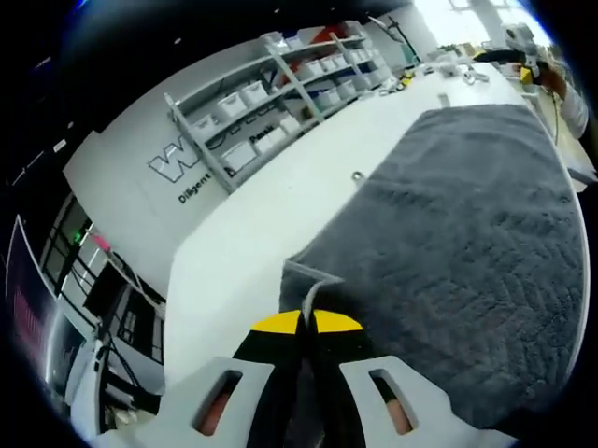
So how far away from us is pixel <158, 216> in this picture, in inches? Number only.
82.0
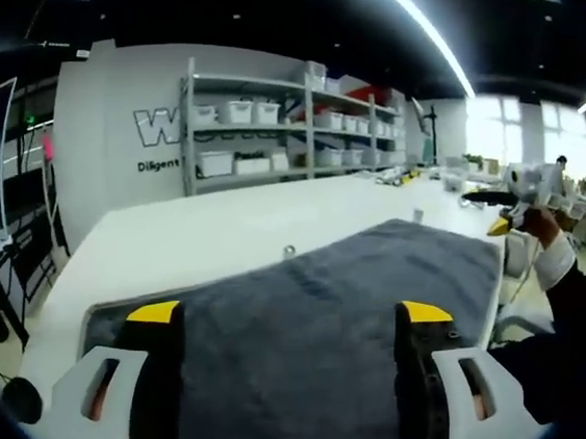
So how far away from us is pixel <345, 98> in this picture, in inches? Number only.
118.7
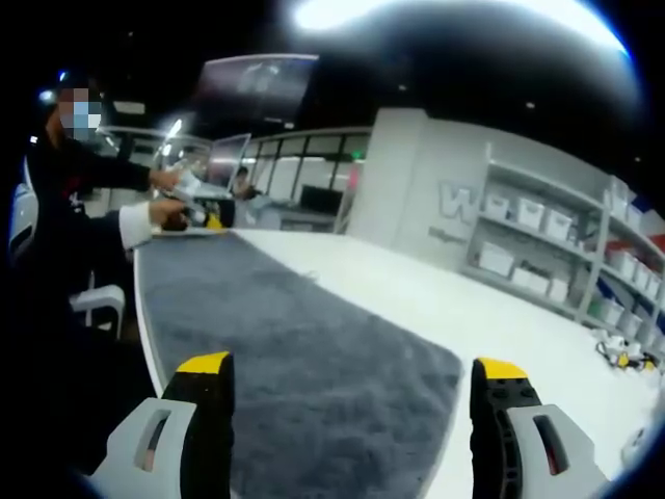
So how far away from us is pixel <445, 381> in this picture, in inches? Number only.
8.9
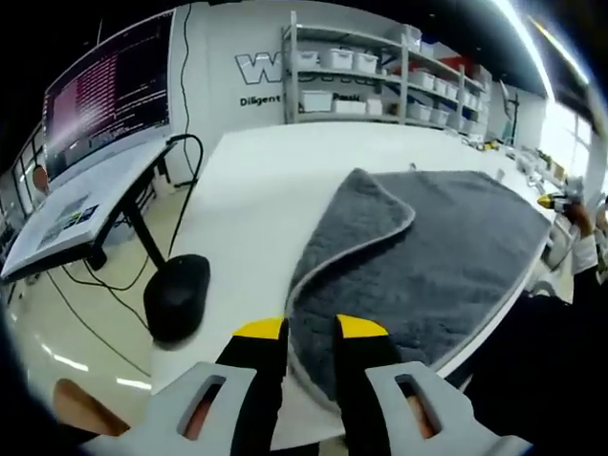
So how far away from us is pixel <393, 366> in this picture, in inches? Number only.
2.4
